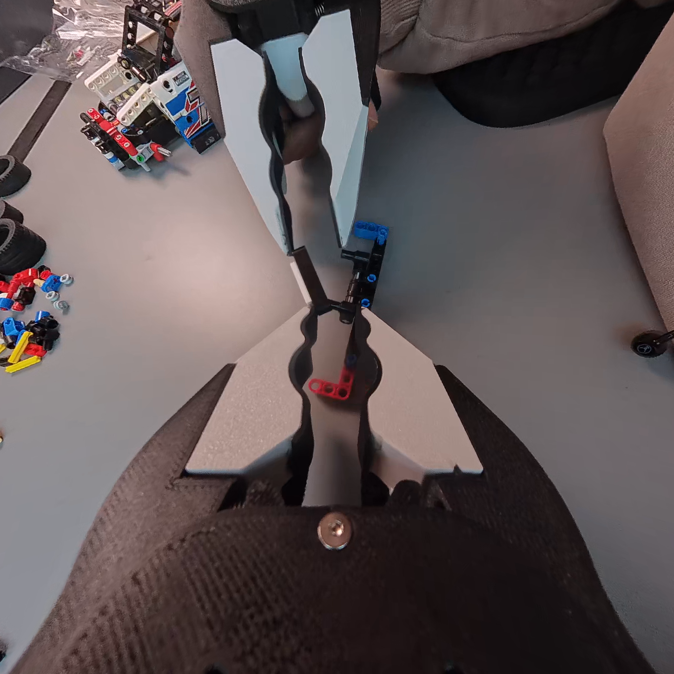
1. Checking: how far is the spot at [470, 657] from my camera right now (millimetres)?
38 millimetres or so.
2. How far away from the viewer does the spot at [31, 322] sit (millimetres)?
Estimated at 210 millimetres.
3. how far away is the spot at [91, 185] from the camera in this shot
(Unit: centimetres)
27.1 centimetres.
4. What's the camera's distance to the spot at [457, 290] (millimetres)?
Around 176 millimetres.
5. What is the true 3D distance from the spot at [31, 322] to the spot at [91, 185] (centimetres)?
roughly 14.8 centimetres
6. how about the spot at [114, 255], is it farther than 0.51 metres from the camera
No.
